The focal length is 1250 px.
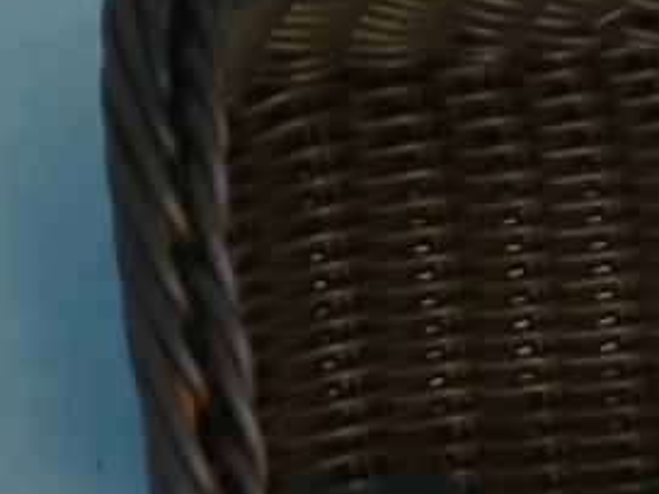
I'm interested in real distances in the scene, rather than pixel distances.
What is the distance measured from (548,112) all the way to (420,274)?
42mm

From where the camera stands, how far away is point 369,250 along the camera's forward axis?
0.794ft

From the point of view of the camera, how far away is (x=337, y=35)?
0.222 m

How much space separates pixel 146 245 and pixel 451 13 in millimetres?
88

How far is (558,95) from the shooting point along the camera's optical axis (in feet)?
0.828

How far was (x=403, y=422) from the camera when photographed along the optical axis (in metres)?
0.249

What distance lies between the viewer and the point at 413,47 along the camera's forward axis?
232 millimetres

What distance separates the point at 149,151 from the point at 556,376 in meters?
0.130

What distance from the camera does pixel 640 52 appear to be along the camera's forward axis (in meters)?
0.254

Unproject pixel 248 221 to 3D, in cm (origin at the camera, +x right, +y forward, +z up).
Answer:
(-1.5, 23.0, 0.5)

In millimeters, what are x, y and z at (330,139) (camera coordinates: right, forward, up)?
(0, 236, 20)

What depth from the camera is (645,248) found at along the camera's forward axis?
26.6 centimetres

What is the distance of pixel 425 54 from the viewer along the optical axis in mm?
235

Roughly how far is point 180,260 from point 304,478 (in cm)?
9.1

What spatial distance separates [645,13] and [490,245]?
0.177 ft

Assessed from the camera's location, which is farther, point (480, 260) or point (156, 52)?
point (480, 260)

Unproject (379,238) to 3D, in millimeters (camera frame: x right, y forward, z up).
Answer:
(9, 242, 2)

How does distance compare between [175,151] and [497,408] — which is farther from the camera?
[497,408]

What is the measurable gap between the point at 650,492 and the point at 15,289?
139 millimetres

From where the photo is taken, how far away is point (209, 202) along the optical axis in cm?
16.2
